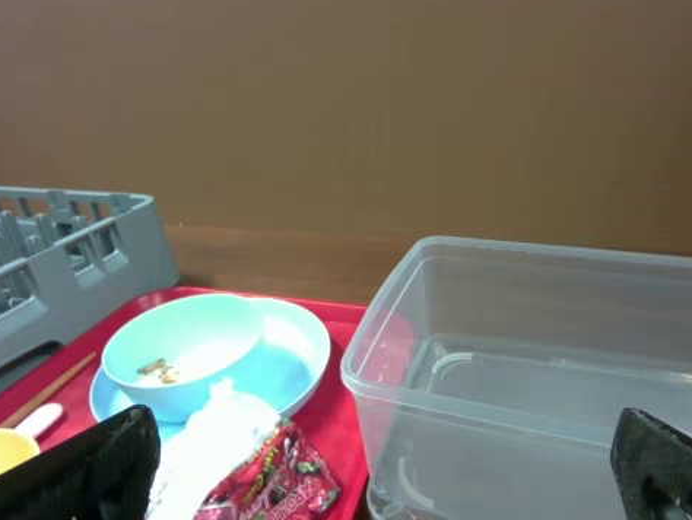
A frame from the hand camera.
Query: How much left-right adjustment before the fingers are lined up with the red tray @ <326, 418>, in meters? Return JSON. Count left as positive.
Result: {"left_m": 0.044}
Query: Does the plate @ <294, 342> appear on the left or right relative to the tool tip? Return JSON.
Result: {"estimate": "left"}
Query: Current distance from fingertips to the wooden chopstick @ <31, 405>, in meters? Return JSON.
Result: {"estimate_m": 0.394}
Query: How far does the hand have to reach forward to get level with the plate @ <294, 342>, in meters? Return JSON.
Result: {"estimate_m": 0.270}
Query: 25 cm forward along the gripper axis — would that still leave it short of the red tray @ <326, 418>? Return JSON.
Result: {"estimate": false}
